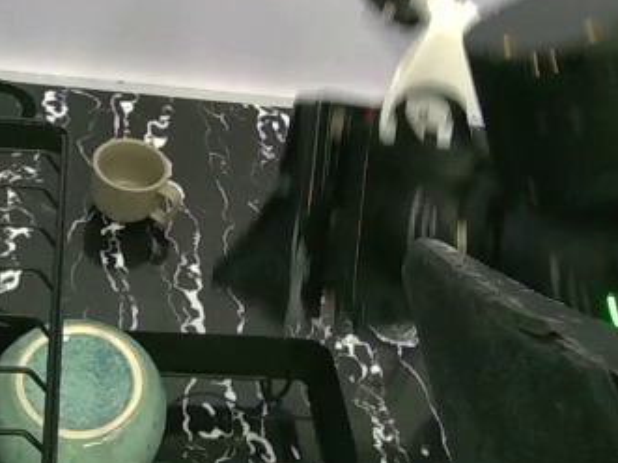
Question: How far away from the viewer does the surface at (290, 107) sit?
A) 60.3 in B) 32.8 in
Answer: B

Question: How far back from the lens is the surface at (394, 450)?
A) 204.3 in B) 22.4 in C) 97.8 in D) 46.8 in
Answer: B

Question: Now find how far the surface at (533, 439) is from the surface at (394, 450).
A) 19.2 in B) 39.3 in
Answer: A

